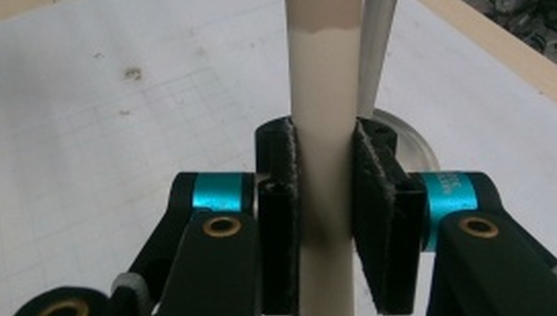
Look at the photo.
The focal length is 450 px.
Question: Has point 293,181 got more than 0.1 meters of space between it and the camera? True or false?
Answer: false

Question: What is the distance between point 197,239 and point 138,103, measured point to point? In metres, please.
Answer: 0.382 meters

Question: Say the depth of point 17,68. In metres, please.
Answer: 0.456 meters

Question: What is the distance between point 150,27 and point 293,181, measured point to point? In metres, please.
Answer: 0.469 meters

